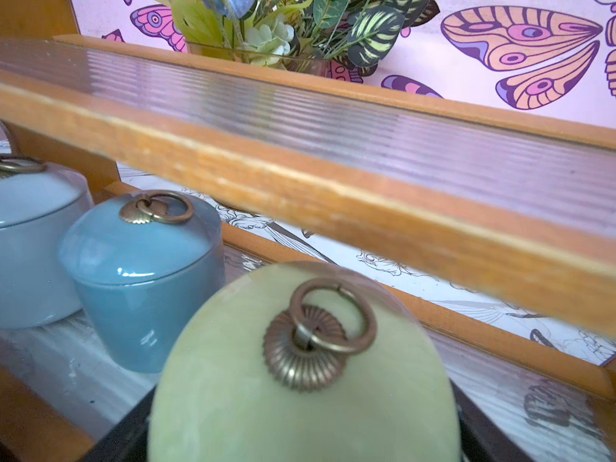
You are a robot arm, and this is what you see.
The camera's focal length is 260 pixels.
which one closer to camera, the yellow-green canister seen at column 300, row 400 or point column 194, row 270?
the yellow-green canister seen at column 300, row 400
what is distance of point column 57, row 341 to the camera
Give it in cm. Roughly is fine. Spell it out.
seventeen centimetres
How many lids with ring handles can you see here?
There are three lids with ring handles.
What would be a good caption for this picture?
Ring-handled canisters on a wooden-edged shelf
Is point column 169, row 378 nearer the camera than point column 466, row 313, or is it the reverse?
point column 169, row 378
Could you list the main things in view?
I can see three canisters with metal rings, a wood-trimmed shelf, some flowers and leaves, and a backdrop with butterfly designs.
please estimate depth for the blue canister seen at column 144, row 272
Give it in cm. Roughly is fine. Spell it out.
twelve centimetres
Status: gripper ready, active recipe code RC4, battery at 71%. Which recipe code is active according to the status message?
RC4
